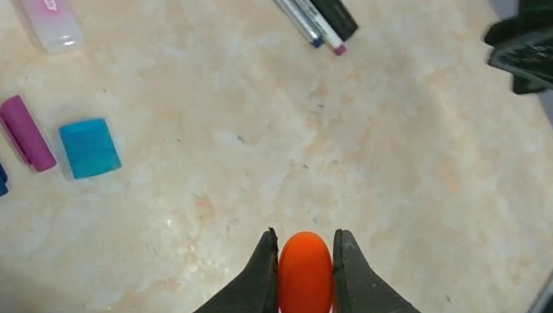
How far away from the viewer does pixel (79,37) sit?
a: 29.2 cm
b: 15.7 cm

a

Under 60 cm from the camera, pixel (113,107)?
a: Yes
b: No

a

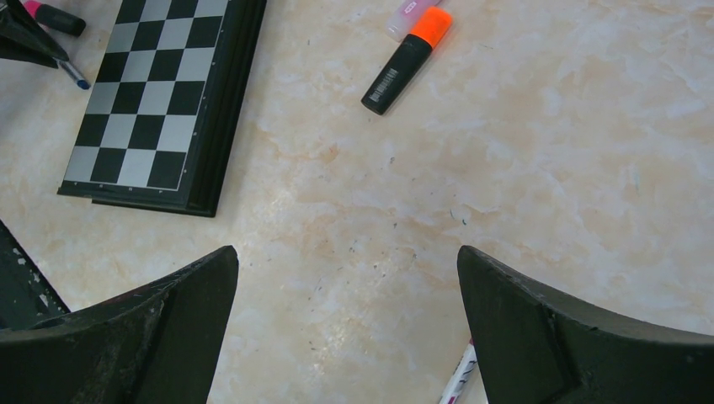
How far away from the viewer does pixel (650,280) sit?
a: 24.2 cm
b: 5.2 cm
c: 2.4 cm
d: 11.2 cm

a

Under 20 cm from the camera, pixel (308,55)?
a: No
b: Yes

a

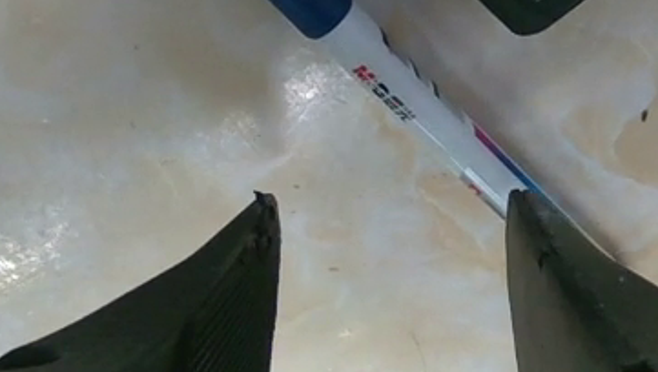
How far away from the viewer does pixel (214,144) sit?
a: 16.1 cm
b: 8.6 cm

a

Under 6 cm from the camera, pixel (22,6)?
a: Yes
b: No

b

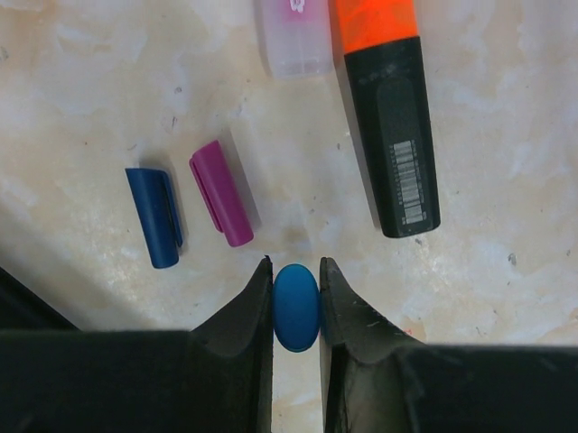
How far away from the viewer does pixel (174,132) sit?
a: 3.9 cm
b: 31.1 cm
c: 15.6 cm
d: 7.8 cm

c

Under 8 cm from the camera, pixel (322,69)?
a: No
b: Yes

a

